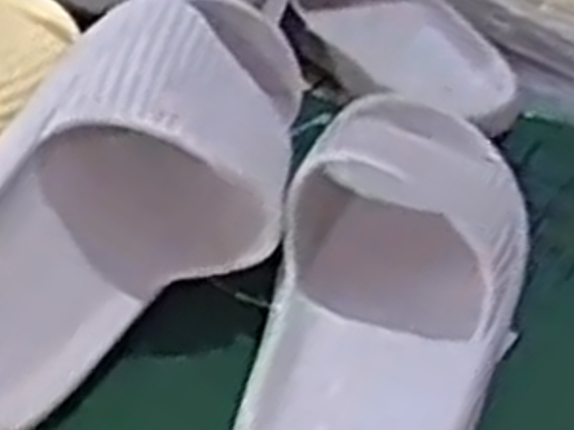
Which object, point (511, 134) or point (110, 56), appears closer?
point (110, 56)

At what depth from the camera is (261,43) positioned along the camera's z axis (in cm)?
74.6

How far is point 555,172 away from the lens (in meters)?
0.781

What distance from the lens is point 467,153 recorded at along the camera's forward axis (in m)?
0.744

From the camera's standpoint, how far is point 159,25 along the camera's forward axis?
68.0 centimetres

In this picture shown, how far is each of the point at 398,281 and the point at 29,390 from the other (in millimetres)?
179

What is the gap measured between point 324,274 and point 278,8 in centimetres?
20.1

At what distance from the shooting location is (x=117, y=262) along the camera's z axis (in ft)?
2.134

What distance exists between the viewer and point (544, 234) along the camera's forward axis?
0.758 metres

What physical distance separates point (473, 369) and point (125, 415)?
157mm

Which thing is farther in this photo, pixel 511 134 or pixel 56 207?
pixel 511 134

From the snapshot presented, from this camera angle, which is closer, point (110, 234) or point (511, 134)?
point (110, 234)

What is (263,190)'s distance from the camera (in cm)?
65.7

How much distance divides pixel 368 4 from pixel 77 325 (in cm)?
32.3

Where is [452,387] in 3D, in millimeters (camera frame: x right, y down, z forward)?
(73, 76, 647)

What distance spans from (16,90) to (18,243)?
0.072m

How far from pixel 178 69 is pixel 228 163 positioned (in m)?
0.055

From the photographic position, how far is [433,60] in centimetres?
83.8

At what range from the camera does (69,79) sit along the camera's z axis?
645 millimetres

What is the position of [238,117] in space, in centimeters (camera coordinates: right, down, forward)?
(-2.3, -4.6, 68.1)

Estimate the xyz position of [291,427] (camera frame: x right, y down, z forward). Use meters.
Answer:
(0.002, 0.089, 0.606)
